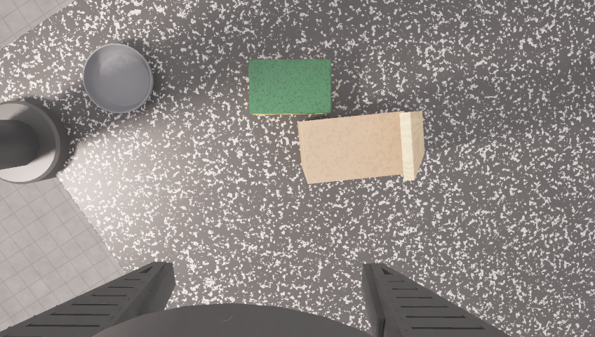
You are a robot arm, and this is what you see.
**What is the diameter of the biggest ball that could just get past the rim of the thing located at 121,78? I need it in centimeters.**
7 cm

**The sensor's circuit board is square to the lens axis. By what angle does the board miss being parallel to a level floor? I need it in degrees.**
7 deg

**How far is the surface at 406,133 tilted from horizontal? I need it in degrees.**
23 deg

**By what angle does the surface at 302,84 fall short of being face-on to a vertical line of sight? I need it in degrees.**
0 deg

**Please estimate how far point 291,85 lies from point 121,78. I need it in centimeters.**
19 cm

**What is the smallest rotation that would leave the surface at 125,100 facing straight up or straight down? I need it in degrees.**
0 deg

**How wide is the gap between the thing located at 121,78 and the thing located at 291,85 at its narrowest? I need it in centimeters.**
10 cm

